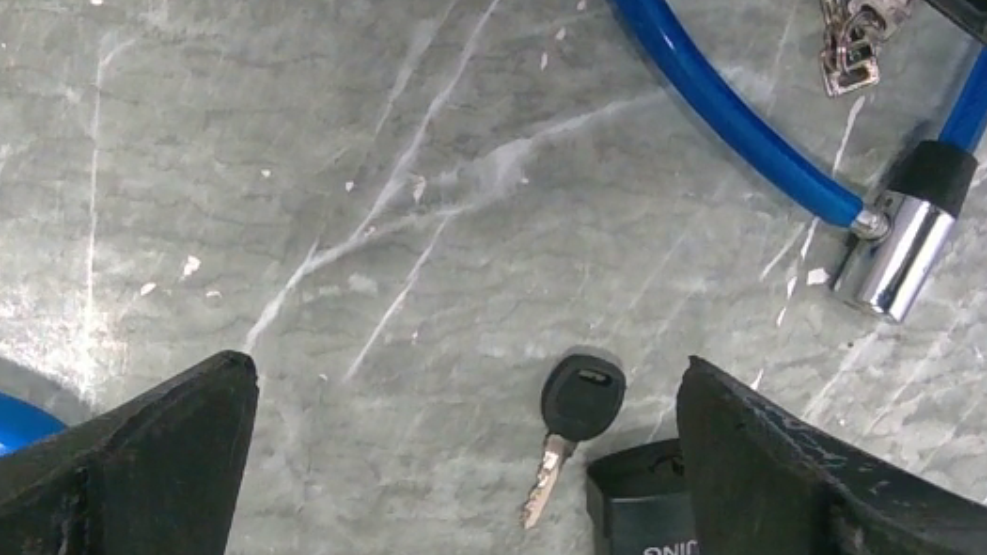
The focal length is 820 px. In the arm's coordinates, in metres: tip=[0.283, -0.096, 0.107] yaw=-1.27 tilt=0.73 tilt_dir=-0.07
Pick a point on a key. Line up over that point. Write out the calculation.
Key: pixel (585, 386)
Spot straight below the gripper: (377, 265)
Gap right in the picture ~ 0.065 m
Gap up in the picture ~ -0.042 m
Picture right, in the arm's axes = (cos(yaw), sin(yaw)) = (cos(-1.27), sin(-1.27)) = (0.296, -0.955)
Picture up, in the arm's axes = (-sin(yaw), cos(yaw)) = (0.955, 0.296)
Move = gap right * picture right + gap up * picture up = 0.065 * (0.296, -0.955) + (-0.042) * (0.955, 0.296) = (-0.021, -0.075) m
Target = tip + move = (0.283, -0.096) + (-0.021, -0.075) = (0.262, -0.171) m
Distance to move = sqrt((-0.021)**2 + (-0.075)**2) = 0.078 m
Lined up already (within 0.02 m)? 0.078 >= 0.02, so no
